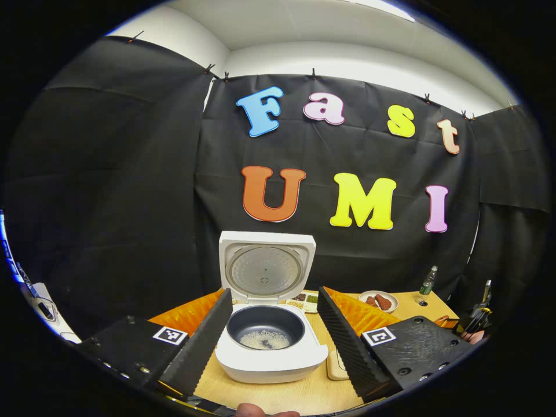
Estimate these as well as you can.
The camera's distance to pixel (370, 309) comes out to 9.4 centimetres.
Judging by eye, pixel (273, 285) is 45.2 centimetres from the camera.
Pixel (192, 250) lies at roughly 85.2 centimetres from the camera.
The real-world distance between pixel (141, 162) and pixel (288, 215) is approximately 71.0 centimetres.
The camera depth at pixel (141, 162) is 56.6 centimetres.
The depth of pixel (288, 215) exceeds that of pixel (313, 293) by 15.1 centimetres.
Going straight from pixel (273, 285) to pixel (192, 250) covers 58.3 centimetres.
The distance separating pixel (370, 309) and pixel (414, 301) is roughly 84.2 centimetres.
